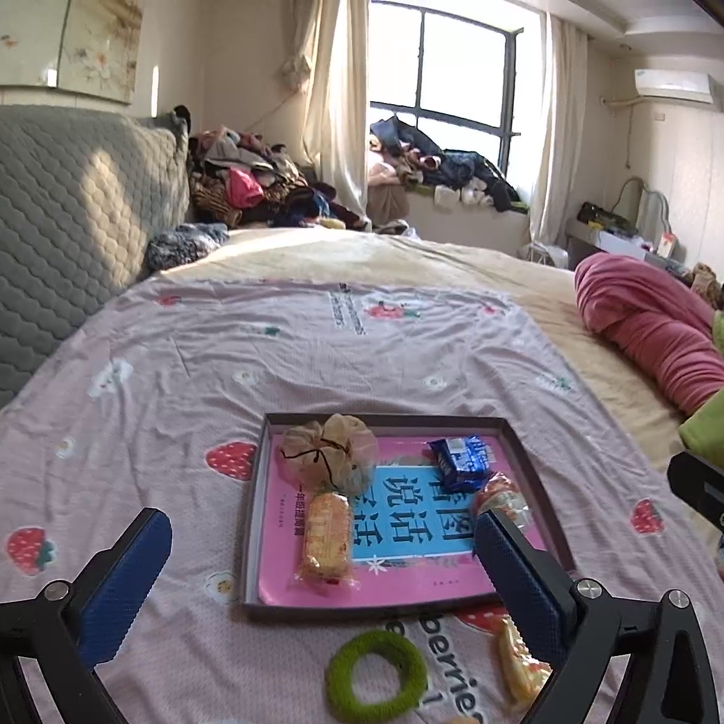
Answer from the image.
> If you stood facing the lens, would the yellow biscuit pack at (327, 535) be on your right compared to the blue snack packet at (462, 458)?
Yes.
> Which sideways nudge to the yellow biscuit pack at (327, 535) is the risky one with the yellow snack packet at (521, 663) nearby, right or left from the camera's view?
Right.
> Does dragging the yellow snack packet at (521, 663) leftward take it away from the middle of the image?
No.
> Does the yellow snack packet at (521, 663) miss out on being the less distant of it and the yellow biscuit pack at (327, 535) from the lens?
No.
